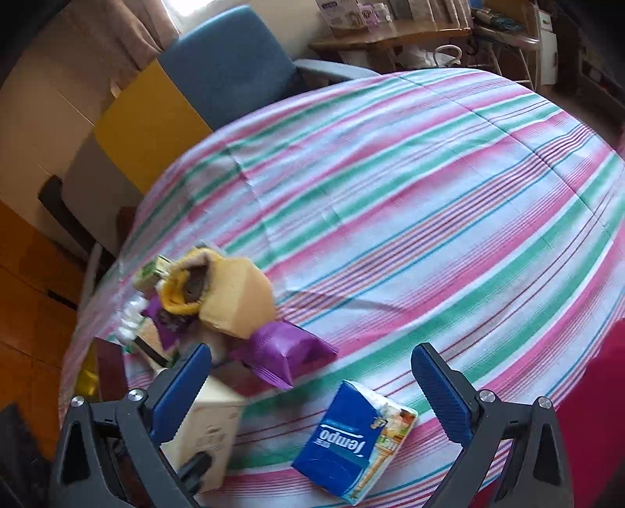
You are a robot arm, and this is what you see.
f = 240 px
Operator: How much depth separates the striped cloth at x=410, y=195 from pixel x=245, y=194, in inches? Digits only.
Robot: 4
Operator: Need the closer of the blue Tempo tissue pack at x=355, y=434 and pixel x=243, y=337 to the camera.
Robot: blue Tempo tissue pack at x=355, y=434
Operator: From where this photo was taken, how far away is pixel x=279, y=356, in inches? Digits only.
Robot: 6
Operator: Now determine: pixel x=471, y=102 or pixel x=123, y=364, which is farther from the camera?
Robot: pixel x=123, y=364
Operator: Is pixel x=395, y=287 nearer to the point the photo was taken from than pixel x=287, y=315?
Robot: Yes.
